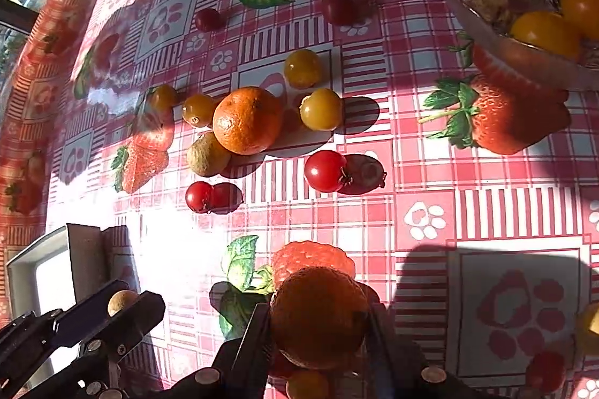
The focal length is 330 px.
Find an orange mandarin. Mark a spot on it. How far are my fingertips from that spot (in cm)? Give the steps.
Where the fingertips would meet: at (321, 321), depth ≈ 12.9 cm
Orange mandarin: at (319, 318), depth ≈ 10.2 cm
Forward = object depth - fingertip depth = 10.2 - 12.9 = -2.7 cm
Right of the fingertips ≈ -0.1 cm
Down from the fingertips ≈ -0.9 cm
Distance = √(forward² + right² + down²) = √((-2.7)² + (-0.1)² + (-0.9)²) = 2.8 cm
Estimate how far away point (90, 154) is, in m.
0.263
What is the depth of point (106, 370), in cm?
10.6
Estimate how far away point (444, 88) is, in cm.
15.3
